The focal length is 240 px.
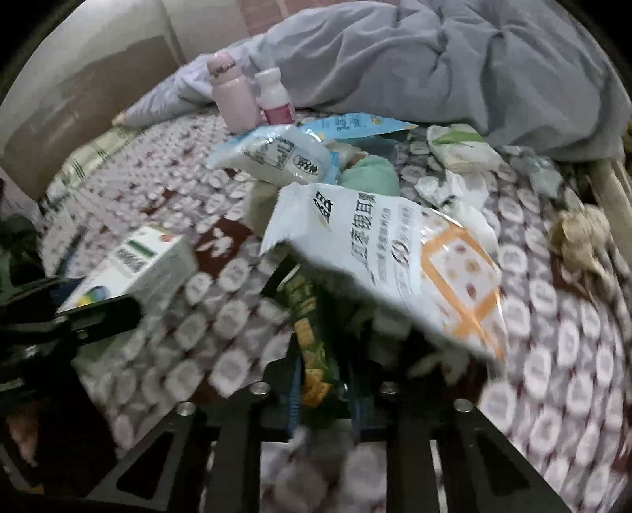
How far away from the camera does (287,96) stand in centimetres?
29.6

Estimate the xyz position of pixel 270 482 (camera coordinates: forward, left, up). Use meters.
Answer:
(0.089, 0.024, -0.102)

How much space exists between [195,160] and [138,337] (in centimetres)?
30.8

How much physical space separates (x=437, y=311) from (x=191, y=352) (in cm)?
15.0

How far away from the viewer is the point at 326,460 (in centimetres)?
9.3

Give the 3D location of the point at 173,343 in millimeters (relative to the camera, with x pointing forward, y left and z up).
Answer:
(151, 105, -46)

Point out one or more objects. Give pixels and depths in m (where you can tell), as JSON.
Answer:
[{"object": "dark green snack wrapper", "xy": [310, 343], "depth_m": 0.101}, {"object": "blue wrapper", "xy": [356, 124], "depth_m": 0.185}, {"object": "white bag", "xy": [277, 154], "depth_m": 0.125}, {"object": "crumpled beige paper ball", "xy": [581, 237]}]

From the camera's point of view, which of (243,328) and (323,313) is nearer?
(323,313)

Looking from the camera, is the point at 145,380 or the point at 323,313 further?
the point at 145,380

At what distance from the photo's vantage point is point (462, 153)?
16.1 cm

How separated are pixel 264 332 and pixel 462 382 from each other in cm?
11.9

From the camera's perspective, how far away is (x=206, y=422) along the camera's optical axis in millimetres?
61

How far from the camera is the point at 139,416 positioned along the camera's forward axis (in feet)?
0.387

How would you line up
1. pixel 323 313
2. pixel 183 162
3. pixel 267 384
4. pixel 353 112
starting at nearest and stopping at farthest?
pixel 267 384 < pixel 323 313 < pixel 353 112 < pixel 183 162

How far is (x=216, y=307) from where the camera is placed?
0.548 ft

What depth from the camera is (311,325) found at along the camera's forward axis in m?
0.104

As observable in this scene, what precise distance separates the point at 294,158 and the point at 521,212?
19.2cm

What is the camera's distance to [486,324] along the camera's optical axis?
0.084m
